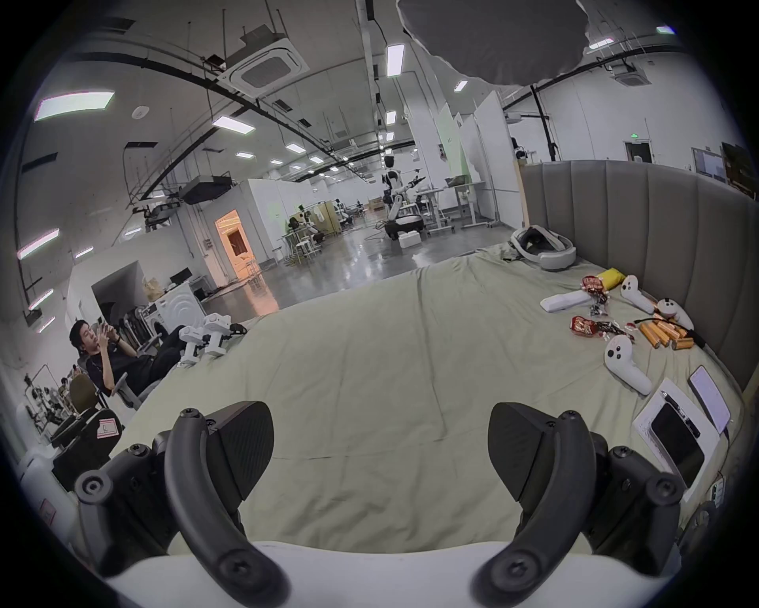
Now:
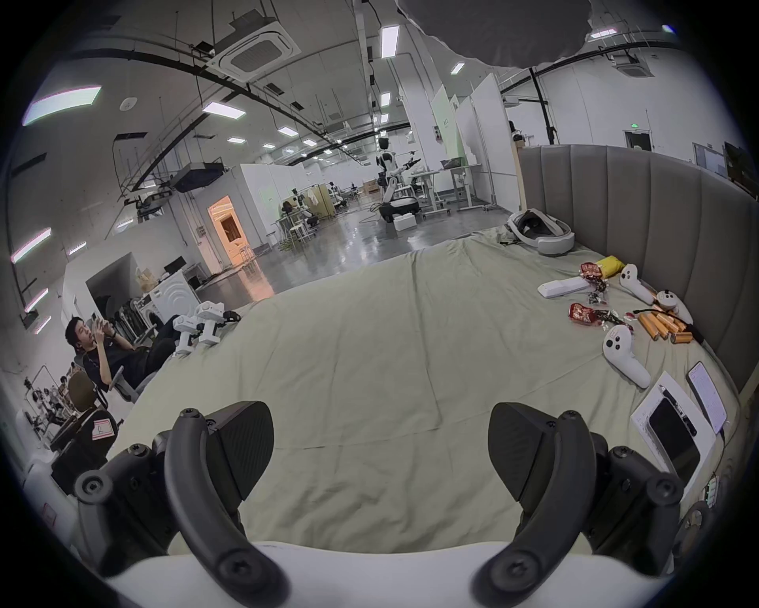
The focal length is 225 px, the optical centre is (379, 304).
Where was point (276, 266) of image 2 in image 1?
[281, 282]
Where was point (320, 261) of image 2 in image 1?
[325, 277]
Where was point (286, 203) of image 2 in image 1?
[292, 219]
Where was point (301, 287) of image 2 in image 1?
[307, 303]
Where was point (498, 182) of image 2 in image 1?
[501, 199]
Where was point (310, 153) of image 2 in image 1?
[317, 170]
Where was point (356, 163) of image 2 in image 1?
[362, 181]
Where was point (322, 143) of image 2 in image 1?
[328, 161]
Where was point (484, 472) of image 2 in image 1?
[488, 480]
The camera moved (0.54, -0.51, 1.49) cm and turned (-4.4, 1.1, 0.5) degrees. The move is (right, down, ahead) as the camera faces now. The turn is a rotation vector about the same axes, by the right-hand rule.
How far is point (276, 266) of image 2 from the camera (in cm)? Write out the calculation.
In image 1: (281, 282)
Lens distortion: too large to triangulate
Depth by eye: about 417.4 cm
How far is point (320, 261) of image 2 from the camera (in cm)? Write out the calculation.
In image 1: (325, 277)
Lens distortion: small
Without the rotation = (325, 277) rotated by (4.4, -1.1, -0.5) degrees = (319, 260)
Shift in x = 319 - 320 = -1 px, too small to triangulate
Depth by eye: about 341.2 cm
